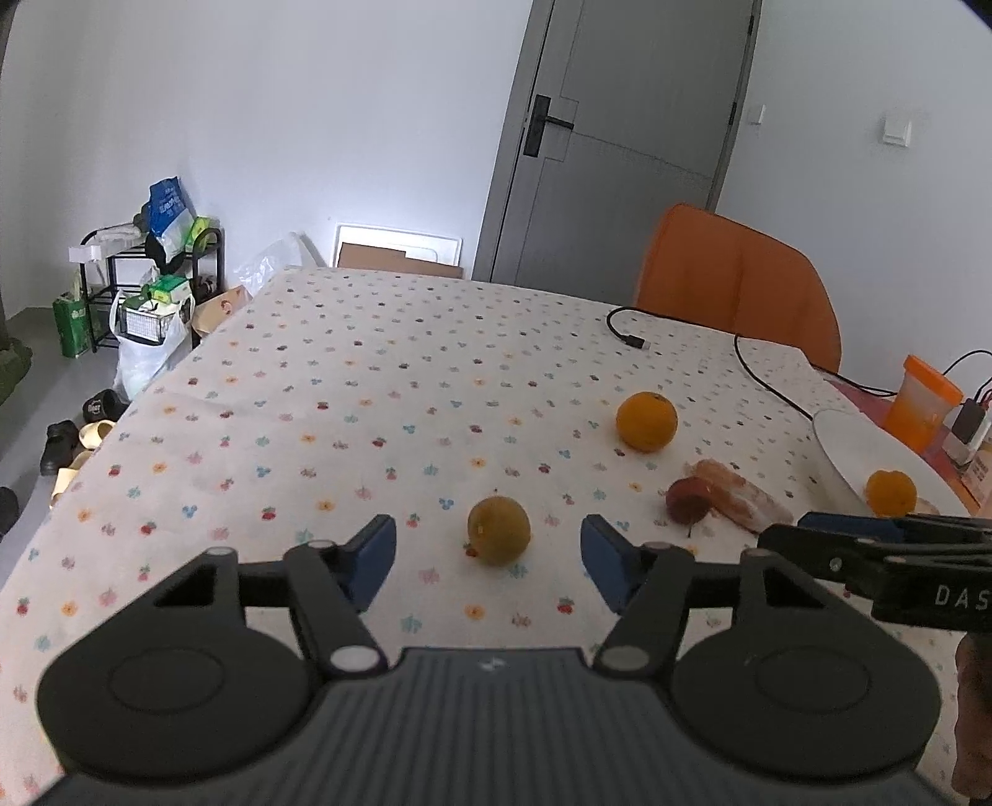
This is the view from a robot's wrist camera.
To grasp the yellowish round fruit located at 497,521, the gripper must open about 0.026 m.
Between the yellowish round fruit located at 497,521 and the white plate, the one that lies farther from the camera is the white plate.
